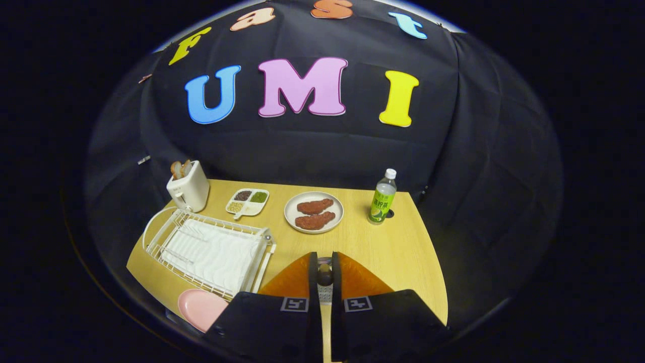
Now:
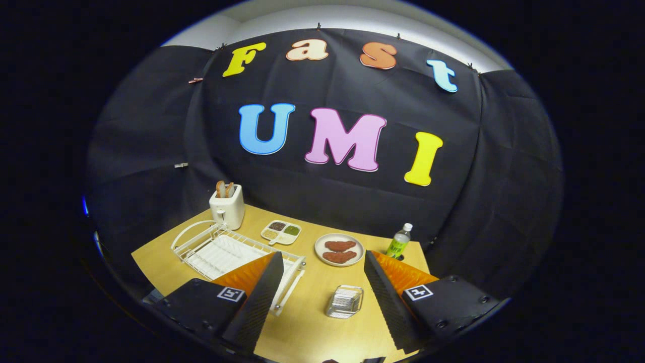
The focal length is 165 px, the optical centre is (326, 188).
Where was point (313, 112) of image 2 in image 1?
[261, 66]
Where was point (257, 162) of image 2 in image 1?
[211, 132]
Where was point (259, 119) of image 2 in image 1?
[205, 88]
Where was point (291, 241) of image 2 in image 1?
[258, 210]
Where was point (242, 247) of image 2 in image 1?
[208, 229]
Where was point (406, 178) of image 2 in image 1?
[381, 119]
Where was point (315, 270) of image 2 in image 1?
[287, 242]
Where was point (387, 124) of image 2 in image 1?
[349, 64]
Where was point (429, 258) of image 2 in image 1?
[422, 211]
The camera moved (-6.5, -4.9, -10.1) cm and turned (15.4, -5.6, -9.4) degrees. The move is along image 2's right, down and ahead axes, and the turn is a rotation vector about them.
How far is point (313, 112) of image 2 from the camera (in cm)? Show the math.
In image 1: (261, 66)
Lens distortion: too large to triangulate
Depth by eye ≈ 67.0 cm
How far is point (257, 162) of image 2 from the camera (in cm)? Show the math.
In image 1: (211, 132)
Lens distortion: too large to triangulate
Depth by eye ≈ 79.5 cm
